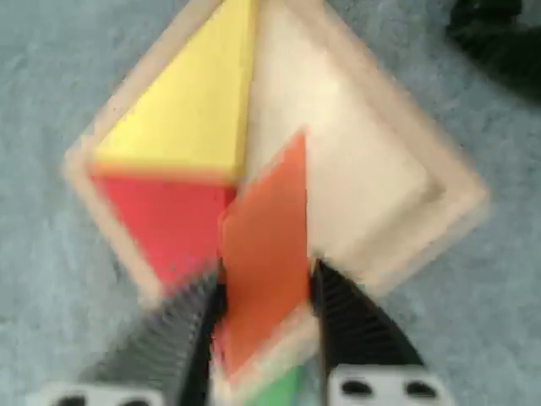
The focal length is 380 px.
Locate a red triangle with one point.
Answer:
(161, 220)

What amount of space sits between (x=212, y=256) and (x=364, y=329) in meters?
0.074

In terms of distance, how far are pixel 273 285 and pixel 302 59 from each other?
8.1 centimetres

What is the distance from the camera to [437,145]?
4.83 inches

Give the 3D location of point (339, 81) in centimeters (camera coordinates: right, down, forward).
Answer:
(2.5, -4.3, 13.6)

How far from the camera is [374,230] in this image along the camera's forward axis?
13.8 cm

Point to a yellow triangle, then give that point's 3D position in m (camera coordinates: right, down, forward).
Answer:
[187, 101], at (-0.032, -0.040, 0.149)

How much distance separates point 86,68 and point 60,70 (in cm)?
1.4

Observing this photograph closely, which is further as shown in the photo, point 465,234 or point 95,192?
point 95,192

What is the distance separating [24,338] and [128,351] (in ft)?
0.505

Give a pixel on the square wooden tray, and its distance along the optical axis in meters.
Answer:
[439, 190], 0.125 meters

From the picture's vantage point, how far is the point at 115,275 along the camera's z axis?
17.8cm

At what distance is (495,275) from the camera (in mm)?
138

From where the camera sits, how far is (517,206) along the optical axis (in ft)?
0.438

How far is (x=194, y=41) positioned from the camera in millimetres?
146

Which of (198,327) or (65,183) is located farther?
(65,183)

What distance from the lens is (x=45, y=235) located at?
0.609 ft

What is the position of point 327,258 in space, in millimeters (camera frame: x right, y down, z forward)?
(22, 21, 144)

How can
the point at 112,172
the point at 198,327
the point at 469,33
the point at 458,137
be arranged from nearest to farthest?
the point at 198,327 → the point at 469,33 → the point at 458,137 → the point at 112,172

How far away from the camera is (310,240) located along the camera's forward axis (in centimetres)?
14.5
